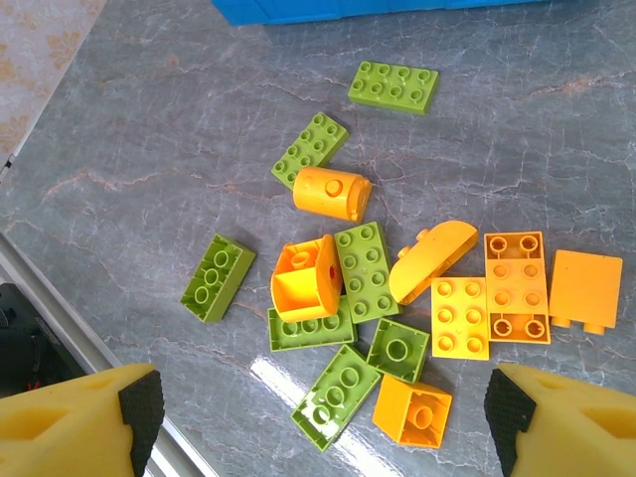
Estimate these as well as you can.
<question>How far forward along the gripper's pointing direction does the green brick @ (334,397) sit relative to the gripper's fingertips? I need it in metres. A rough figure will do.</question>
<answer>0.12 m</answer>
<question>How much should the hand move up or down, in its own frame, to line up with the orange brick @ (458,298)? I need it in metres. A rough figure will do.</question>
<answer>Down 0.06 m</answer>
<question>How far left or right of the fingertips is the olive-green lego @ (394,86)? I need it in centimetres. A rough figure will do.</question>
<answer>Right 5 cm</answer>
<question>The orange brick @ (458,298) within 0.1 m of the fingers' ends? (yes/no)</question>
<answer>No</answer>
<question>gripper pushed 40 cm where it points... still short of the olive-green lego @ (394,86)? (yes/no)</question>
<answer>No</answer>
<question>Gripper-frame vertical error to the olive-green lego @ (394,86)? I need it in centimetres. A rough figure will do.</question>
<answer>Up 5 cm</answer>
